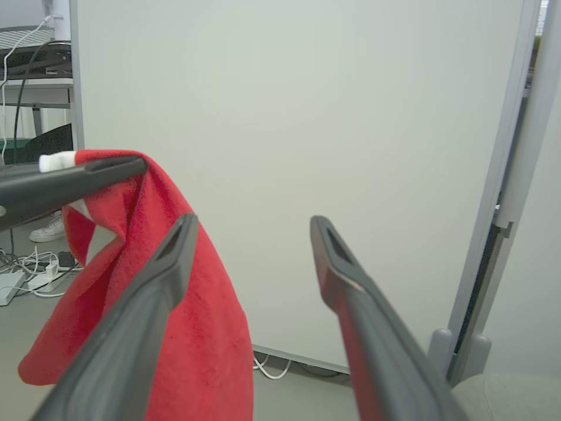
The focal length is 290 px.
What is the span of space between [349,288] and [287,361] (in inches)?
34.44

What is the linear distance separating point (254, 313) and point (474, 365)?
52.9 cm

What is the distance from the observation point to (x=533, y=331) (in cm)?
63.7

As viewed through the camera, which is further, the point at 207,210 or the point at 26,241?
the point at 26,241

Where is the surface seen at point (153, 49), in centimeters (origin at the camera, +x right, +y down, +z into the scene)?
(-30.0, -38.0, 64.1)

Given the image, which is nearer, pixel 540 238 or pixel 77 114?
pixel 540 238

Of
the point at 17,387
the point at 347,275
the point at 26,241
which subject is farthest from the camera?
the point at 26,241

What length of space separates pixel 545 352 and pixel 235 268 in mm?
725

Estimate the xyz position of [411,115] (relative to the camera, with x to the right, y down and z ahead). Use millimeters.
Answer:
(256, -187, 578)

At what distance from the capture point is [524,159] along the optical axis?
56.2cm

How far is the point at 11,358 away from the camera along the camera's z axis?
71.4cm

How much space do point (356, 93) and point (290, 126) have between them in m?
0.147

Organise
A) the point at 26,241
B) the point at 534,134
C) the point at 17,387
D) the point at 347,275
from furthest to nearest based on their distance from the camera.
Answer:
the point at 26,241 > the point at 17,387 > the point at 534,134 > the point at 347,275

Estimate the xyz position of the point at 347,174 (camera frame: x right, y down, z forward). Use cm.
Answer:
(14.3, -7.7, 62.9)

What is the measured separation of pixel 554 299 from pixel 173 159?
89.6 cm

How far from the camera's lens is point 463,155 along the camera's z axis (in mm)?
578

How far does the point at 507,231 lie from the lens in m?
0.599

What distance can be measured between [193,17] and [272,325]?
0.768 meters

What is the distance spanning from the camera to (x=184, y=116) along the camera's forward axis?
66.6 centimetres

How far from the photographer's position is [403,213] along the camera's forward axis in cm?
62.7

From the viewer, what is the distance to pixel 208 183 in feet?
2.285

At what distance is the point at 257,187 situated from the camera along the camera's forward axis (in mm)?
675

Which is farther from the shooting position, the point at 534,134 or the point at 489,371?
the point at 489,371
